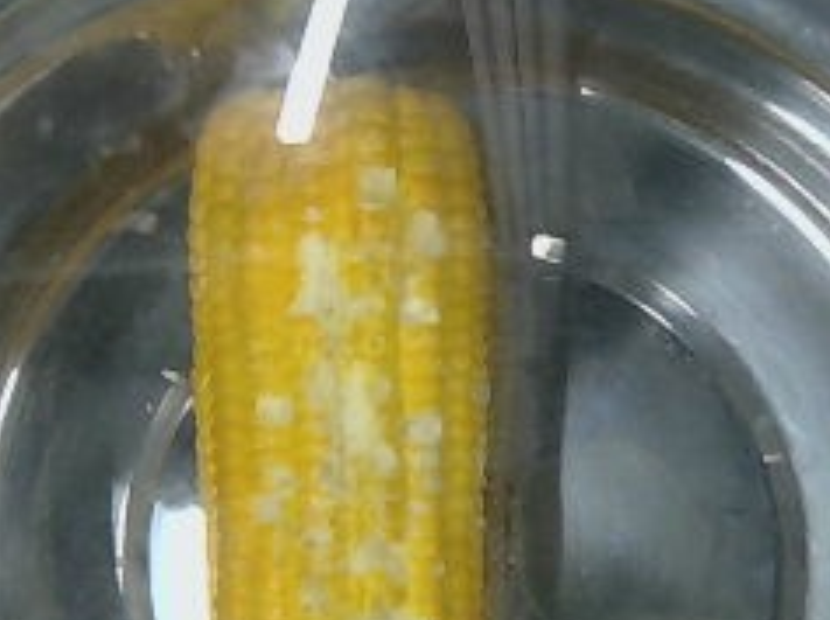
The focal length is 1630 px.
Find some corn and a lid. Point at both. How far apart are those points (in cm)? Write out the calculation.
Corn: at (337, 246), depth ≈ 25.6 cm
Lid: at (457, 218), depth ≈ 25.9 cm
Difference across the image ≈ 1.9 cm
Depth difference = 25.9 − 25.6 = 0.3 cm
Distance = √(difference across the image² + depth difference²) = √(1.9² + 0.3²) = 1.9 cm
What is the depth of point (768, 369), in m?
0.28
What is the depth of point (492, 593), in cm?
28.0
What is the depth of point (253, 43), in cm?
21.7
